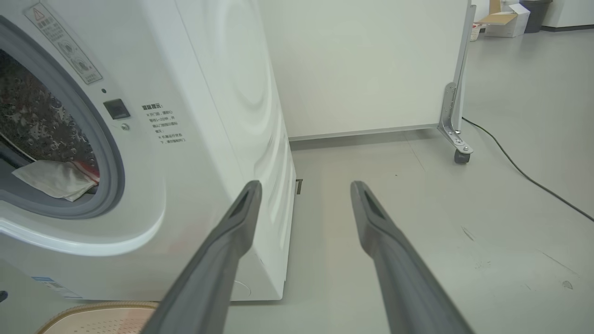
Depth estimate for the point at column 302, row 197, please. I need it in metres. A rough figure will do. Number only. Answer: 0.80
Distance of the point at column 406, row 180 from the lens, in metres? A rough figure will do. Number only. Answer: 0.78
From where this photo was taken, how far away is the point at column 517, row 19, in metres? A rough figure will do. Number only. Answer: 2.07
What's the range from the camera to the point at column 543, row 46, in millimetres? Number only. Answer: 1784
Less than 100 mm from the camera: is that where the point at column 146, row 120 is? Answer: Nope.
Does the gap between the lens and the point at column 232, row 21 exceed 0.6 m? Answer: Nope.
